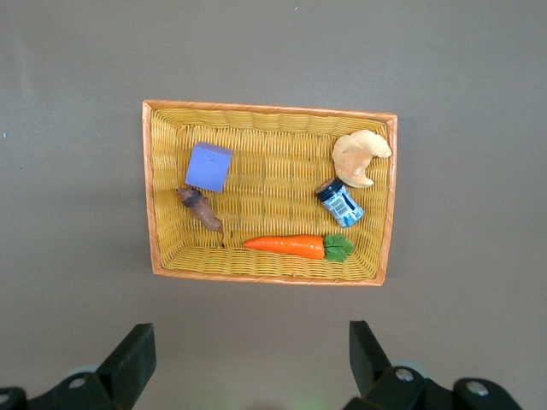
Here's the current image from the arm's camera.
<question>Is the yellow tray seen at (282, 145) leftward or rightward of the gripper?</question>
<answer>right</answer>
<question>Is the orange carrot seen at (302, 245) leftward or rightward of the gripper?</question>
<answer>right</answer>
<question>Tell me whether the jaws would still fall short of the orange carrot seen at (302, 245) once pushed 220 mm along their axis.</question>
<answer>Yes.</answer>
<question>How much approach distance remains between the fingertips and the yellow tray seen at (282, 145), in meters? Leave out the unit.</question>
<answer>0.425</answer>
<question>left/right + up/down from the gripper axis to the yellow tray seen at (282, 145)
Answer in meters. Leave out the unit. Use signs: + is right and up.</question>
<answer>(0.027, 0.116)</answer>
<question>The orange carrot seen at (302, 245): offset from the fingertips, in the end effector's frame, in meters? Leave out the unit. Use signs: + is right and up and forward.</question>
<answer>(0.063, -0.057, 0.413)</answer>
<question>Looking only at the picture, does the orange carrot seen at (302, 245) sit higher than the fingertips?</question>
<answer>Yes.</answer>
